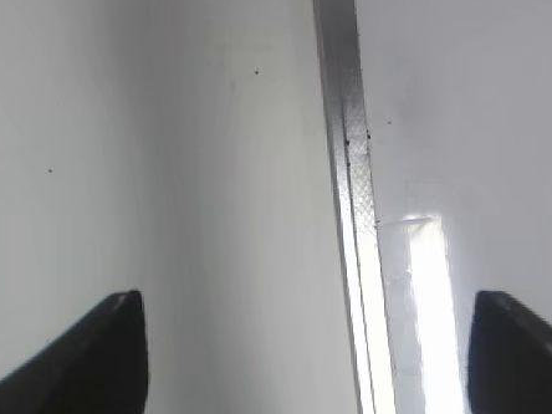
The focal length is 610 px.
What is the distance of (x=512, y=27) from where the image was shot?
269 mm

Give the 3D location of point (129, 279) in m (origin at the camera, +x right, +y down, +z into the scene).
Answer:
(-0.073, 0.036, 0.309)

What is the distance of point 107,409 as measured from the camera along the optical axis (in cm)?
10.3

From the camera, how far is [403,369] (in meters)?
0.30

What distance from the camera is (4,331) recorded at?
0.32 meters

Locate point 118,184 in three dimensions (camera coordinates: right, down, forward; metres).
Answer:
(-0.077, -0.011, 0.300)

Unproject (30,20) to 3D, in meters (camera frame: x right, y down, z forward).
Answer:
(-0.116, -0.088, 0.287)

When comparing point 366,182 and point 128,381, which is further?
point 366,182

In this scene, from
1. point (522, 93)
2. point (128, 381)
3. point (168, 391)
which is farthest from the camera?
point (168, 391)

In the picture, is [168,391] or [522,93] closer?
[522,93]

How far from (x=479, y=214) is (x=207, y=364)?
153 millimetres

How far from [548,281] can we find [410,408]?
9.0cm

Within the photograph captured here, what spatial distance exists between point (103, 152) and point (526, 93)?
0.655 feet

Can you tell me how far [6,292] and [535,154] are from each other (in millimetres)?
265

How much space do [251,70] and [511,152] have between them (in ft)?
0.41

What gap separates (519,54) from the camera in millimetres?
271

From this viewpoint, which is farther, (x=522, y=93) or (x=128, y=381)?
(x=522, y=93)

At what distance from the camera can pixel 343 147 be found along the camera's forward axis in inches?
11.22

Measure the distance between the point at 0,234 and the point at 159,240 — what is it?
80 mm

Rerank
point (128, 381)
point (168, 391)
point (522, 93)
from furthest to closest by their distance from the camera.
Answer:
point (168, 391) → point (522, 93) → point (128, 381)

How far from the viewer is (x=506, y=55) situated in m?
0.27

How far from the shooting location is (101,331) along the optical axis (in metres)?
0.10

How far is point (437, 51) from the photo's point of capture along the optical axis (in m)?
0.27
